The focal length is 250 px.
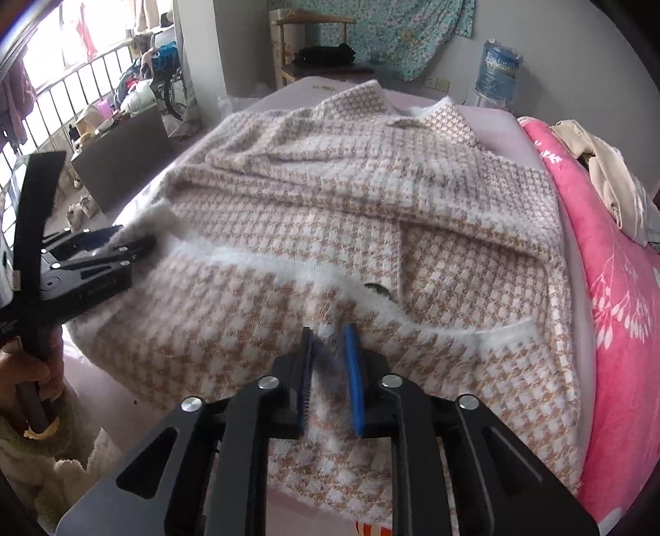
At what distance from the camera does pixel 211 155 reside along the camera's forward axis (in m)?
0.238

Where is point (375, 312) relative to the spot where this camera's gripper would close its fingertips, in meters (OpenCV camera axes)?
(0.025, -0.015, 0.007)

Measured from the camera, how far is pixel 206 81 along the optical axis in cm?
109.0

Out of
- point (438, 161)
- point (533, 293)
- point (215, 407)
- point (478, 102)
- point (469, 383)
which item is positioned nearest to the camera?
point (215, 407)

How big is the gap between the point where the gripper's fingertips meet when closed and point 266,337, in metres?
0.034

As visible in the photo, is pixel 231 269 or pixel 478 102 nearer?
pixel 231 269

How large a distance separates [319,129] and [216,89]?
1429 mm

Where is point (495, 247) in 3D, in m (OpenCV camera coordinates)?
(0.155, -0.024, 0.196)

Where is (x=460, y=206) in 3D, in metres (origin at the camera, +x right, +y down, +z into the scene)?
(0.111, -0.056, 0.187)

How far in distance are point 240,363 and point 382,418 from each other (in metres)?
0.089

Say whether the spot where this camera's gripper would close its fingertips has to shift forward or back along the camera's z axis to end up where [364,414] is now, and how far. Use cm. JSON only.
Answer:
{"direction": "back", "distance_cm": 6.3}

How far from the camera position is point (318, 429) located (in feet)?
0.343

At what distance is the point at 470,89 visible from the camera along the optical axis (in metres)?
1.123

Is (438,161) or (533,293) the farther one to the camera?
(438,161)

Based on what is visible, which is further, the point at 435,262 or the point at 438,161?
the point at 438,161

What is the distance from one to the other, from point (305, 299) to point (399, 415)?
0.086 metres

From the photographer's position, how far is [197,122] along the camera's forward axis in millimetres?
1339

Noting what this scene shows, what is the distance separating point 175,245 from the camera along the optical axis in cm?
19.1

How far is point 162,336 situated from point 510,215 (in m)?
0.297

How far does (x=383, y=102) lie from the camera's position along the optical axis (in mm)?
335

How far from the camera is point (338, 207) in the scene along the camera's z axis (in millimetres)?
206

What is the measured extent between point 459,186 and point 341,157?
0.116 meters

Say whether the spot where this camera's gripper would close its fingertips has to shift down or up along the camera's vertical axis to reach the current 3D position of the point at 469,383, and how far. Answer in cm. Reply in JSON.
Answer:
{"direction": "down", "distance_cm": 3.5}

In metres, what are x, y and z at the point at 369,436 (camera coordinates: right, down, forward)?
(0.013, 0.048, 0.064)

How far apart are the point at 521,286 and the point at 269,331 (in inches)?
7.87

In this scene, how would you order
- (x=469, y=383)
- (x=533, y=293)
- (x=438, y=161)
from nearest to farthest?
(x=469, y=383)
(x=533, y=293)
(x=438, y=161)

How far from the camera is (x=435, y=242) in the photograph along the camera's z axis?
19.8cm
